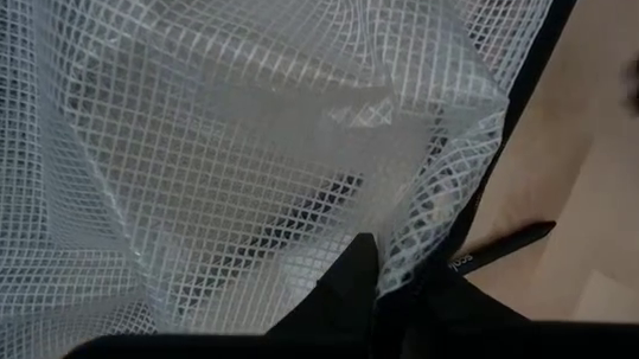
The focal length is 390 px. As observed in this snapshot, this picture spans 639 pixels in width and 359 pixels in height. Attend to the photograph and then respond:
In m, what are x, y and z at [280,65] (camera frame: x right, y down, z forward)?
(-0.018, -0.053, 0.180)

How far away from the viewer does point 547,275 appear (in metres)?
0.242

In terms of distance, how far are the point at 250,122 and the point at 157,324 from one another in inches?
4.24

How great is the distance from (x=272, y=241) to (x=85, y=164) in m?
0.090

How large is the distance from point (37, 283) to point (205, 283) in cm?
7.3

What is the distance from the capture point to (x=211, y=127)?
0.180m

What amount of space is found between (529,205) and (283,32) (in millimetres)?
180

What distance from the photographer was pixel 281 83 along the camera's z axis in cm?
18.2

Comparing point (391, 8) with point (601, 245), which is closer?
point (391, 8)

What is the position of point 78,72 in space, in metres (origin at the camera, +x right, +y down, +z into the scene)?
(-0.099, -0.044, 0.162)

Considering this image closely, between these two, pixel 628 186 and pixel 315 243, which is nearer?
pixel 315 243

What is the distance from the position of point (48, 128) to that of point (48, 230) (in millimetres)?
47

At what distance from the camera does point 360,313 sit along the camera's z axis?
0.060 meters

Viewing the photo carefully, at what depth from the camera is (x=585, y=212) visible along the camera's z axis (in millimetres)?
246

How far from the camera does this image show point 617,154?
250 millimetres

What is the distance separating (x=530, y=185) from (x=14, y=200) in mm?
276

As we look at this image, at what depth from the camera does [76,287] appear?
18.2 centimetres

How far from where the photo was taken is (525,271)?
23.8cm

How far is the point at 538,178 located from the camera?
0.775ft

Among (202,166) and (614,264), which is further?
(614,264)

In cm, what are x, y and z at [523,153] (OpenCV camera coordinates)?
(12.7, -1.6, 23.3)
